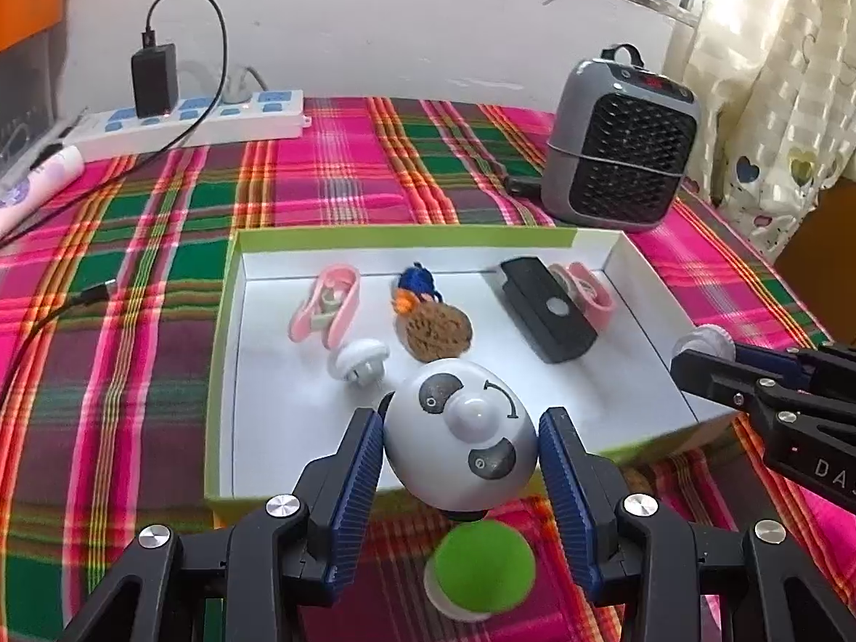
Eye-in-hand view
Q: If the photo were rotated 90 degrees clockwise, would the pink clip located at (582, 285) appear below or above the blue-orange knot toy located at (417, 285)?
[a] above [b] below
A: b
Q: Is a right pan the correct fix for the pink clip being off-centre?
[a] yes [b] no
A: a
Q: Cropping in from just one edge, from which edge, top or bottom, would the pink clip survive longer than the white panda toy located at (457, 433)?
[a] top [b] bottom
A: b
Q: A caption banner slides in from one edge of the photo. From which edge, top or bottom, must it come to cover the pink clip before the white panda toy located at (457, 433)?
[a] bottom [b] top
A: b
